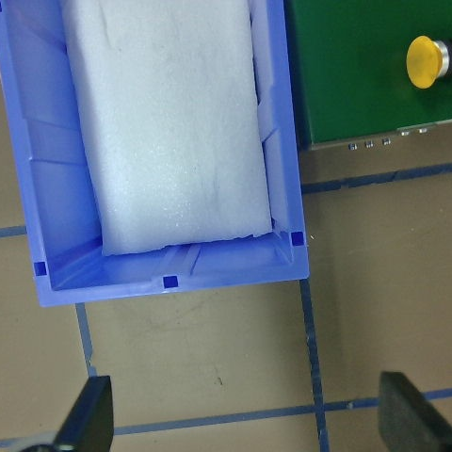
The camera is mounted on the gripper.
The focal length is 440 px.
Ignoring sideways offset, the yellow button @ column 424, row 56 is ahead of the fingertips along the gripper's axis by 0.197m.
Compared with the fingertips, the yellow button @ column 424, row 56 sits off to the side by 0.156m right.
